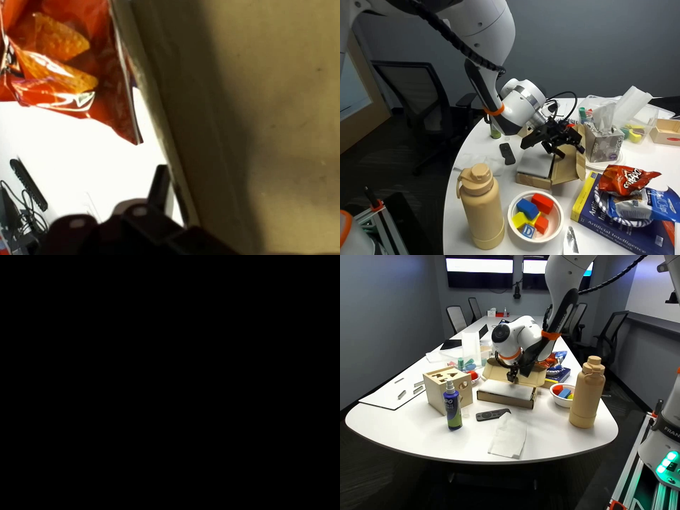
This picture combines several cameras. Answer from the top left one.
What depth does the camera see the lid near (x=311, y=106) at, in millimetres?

~144 mm.

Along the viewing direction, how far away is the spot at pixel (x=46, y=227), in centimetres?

~114.6 cm.

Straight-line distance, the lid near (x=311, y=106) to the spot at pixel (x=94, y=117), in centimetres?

~13.9 cm.

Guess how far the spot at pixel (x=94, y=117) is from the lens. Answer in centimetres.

~23.0 cm.

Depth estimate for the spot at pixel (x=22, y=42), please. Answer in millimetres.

~212 mm.

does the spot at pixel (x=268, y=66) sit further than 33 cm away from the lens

No.

